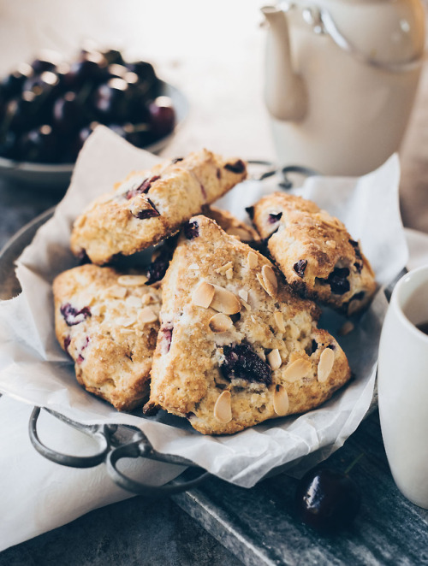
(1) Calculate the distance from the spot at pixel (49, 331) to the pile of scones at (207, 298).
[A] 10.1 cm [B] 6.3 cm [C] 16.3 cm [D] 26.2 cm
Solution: A
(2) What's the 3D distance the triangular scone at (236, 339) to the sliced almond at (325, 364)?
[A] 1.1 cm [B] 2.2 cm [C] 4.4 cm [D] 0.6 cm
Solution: C
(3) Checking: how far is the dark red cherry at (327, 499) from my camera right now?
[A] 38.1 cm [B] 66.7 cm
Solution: A
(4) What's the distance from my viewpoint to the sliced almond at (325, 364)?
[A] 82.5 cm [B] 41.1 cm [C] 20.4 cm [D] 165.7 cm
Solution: B
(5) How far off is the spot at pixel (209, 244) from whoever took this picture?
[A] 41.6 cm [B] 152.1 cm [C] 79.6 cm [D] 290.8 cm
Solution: A
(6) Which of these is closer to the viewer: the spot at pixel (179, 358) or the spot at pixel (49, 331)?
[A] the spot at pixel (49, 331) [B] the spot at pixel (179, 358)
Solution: B
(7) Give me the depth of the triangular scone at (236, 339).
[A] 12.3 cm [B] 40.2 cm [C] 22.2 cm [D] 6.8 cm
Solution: B
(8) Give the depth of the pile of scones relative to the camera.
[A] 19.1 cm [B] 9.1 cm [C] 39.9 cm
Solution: C
